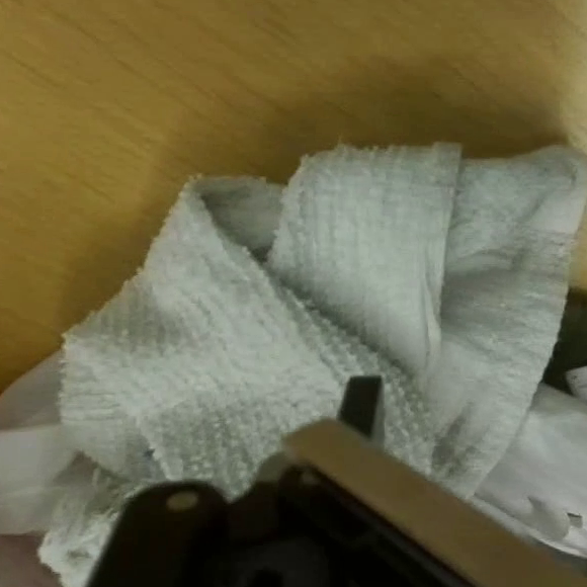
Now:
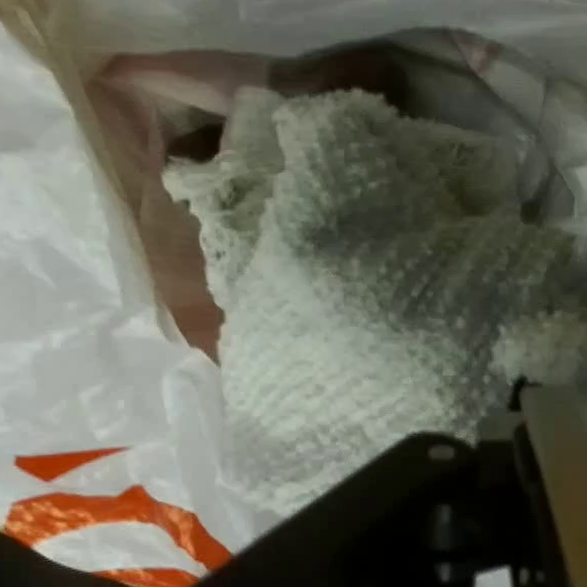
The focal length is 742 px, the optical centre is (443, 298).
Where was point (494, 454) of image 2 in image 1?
on the gripper
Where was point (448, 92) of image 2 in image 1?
hidden
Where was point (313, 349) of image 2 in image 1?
out of view
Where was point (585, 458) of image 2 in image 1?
on the gripper
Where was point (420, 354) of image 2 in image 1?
out of view
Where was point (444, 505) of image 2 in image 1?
on the gripper
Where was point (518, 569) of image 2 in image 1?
on the gripper
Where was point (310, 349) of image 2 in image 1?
out of view
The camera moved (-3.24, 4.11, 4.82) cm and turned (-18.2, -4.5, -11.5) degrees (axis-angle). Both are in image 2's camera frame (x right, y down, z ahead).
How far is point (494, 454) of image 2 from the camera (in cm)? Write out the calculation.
In image 1: it moves with the camera, so can't triangulate
Depth ≈ 12.7 cm
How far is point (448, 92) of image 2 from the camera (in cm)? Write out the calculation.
In image 1: hidden, so can't triangulate
Depth ≈ 24.3 cm
